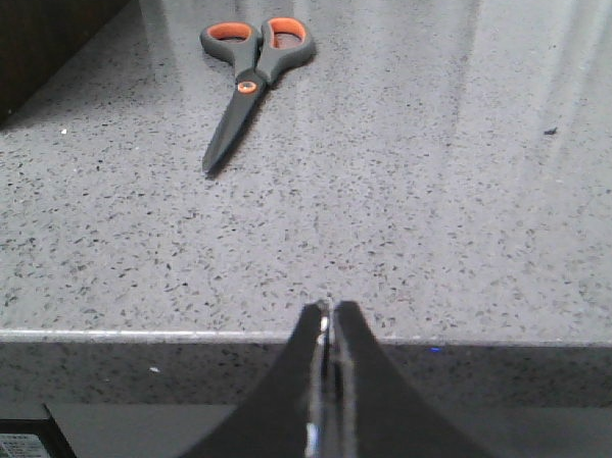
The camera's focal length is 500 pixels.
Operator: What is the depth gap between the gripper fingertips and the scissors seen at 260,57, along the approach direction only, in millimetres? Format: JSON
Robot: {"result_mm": 240}
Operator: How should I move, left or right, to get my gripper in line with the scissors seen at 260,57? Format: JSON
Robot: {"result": "left"}
